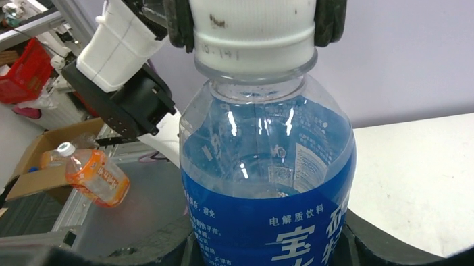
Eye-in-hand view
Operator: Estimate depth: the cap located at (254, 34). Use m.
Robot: Roughly 0.064 m.
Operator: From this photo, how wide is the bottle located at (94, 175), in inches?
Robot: Approximately 4.2 in.
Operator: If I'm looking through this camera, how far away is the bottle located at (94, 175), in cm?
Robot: The camera is 70.5 cm from the bottle located at (94, 175).
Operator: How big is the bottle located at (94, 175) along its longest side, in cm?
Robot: Probably 20.0 cm.
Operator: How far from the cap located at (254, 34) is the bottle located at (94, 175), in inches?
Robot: Approximately 30.7 in.
